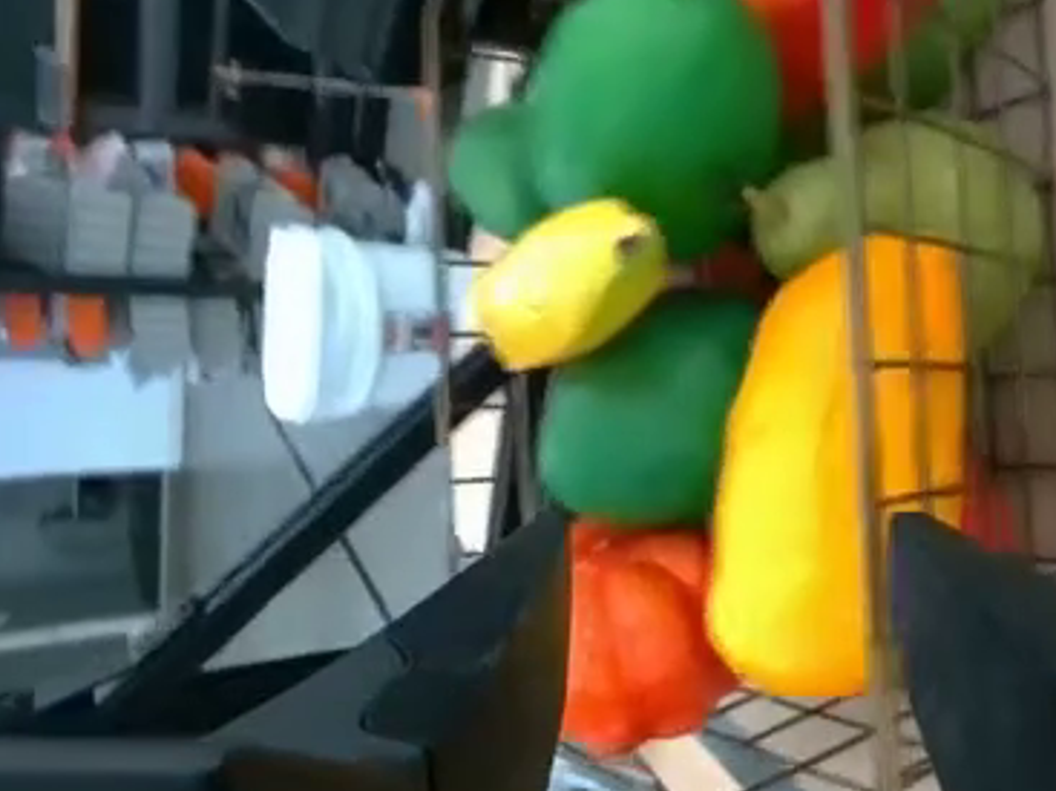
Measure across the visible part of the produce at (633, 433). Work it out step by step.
Actual size ~ 6.7 cm
Endpoints: (611, 522), (668, 294)
Size in pixels = sqrt((668 - 611)**2 + (522 - 294)**2) = 235 px
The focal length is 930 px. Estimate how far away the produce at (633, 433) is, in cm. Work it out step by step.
Depth = focal length * actual size / size in pixels = 930 * 6.7 / 235 = 26.5 cm
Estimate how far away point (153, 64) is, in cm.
344.9
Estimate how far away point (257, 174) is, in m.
2.469
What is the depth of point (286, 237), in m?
2.038
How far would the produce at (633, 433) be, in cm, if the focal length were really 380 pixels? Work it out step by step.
Depth = focal length * actual size / size in pixels = 380 * 6.7 / 235 = 10.8 cm
